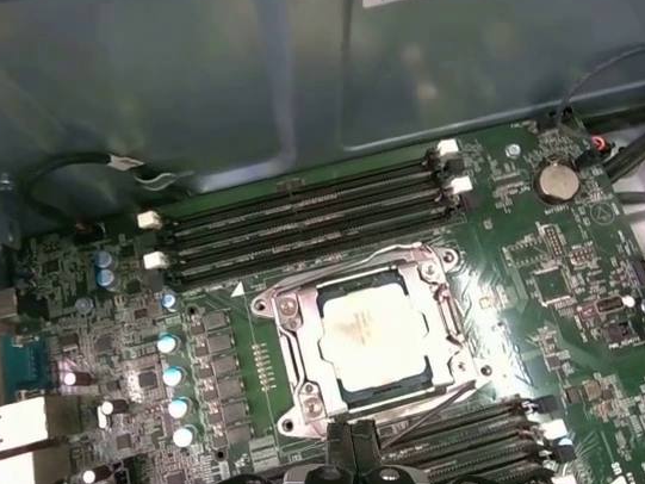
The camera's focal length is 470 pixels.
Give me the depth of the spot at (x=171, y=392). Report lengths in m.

0.216

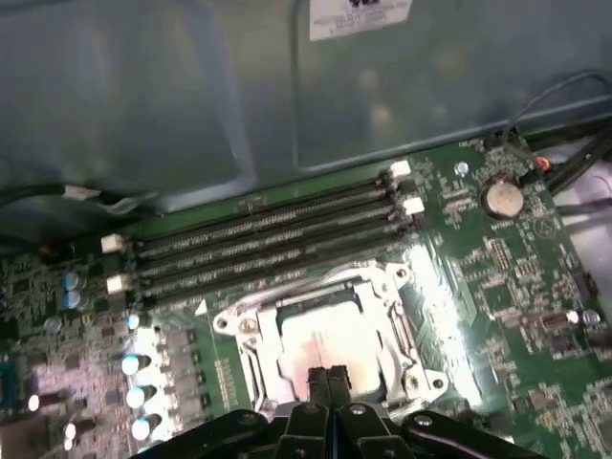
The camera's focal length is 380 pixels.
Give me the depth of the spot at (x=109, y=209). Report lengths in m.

0.182

